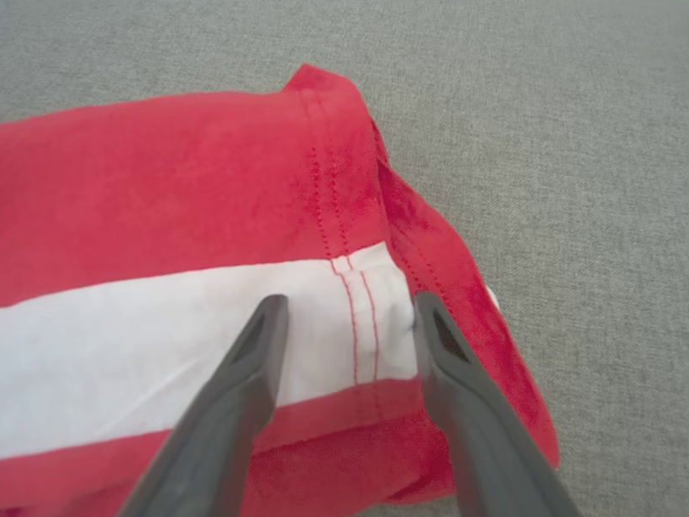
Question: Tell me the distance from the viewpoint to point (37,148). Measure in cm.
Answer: 12.5

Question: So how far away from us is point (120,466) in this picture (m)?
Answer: 0.097

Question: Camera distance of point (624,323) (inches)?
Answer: 5.3

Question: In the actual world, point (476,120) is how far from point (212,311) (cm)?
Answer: 14.3

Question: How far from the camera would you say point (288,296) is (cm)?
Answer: 11.2

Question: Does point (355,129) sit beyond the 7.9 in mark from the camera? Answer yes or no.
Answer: No

